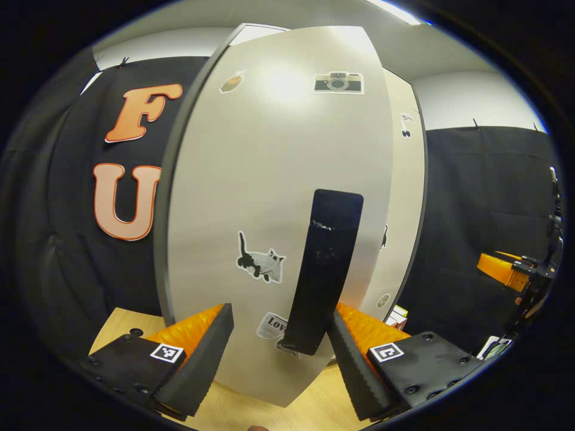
> Seen from the camera, which is farther off, pixel <339, 103> or pixel <153, 191>?
Pixel <153, 191>.
> What's the camera depth reading for pixel <323, 124>?
0.143 meters.
> Not the pixel distance, the real one: how far is pixel <339, 103> from pixel <135, 210>?
0.681 meters.
> I want to know how far pixel <356, 143> is from the camera.
0.134 meters.
> how far away is pixel <299, 187> from the camera in this shot
0.152 meters.
> Taking depth into account, what's the distance between pixel <368, 149> and pixel <323, 124>?
0.045 meters.
> Compute the depth of pixel <135, 210> in camera coordinates.
0.504 meters.
> From where this photo was taken, how far away is pixel <368, 149>?
0.131 meters.
